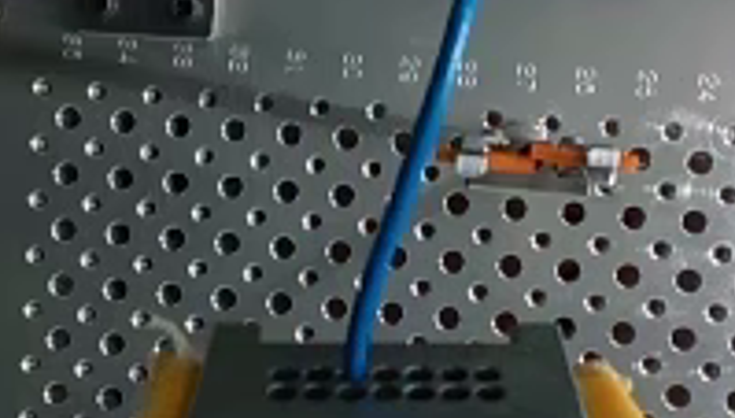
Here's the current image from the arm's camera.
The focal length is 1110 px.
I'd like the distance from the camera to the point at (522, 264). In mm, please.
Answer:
383 mm
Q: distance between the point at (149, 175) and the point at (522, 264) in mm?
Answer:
135 mm
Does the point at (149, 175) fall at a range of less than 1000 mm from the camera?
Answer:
yep
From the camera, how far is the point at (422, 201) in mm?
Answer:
386 mm
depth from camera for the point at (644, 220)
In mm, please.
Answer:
382 mm
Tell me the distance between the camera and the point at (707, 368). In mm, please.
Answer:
383 mm
